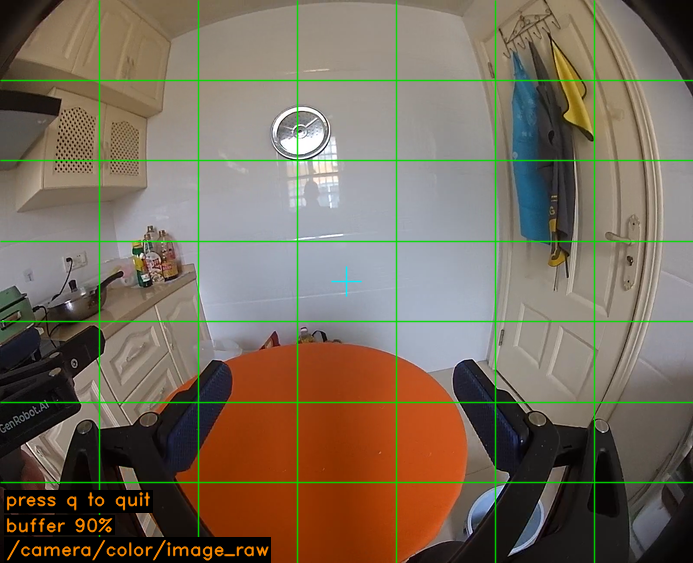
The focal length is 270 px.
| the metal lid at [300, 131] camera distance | 1.2 metres |
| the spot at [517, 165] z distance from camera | 1.0 metres |
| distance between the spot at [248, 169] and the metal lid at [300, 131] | 0.3 metres |
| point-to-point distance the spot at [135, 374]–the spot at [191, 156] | 1.2 metres |
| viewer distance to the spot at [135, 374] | 0.8 metres |
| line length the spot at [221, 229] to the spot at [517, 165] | 1.6 metres |
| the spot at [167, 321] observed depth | 1.1 metres |
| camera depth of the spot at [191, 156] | 1.2 metres |
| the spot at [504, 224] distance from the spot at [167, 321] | 1.9 metres |
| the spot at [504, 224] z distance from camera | 1.3 metres |
